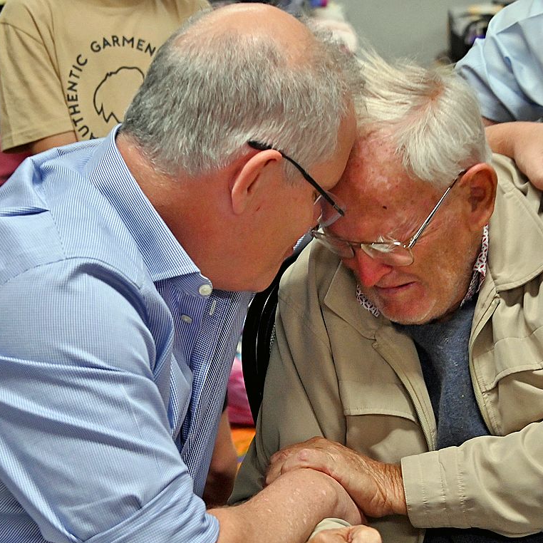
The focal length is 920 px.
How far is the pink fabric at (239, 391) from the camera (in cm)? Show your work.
Edges: (235, 357), (250, 426)
True size ≈ 25.6 cm
Size in pixels = √((250 − 235)² + (426 − 357)²) = 71 px
Distance = focal length × true size / size in pixels = 920 × 25.6 / 71 = 331.7 cm
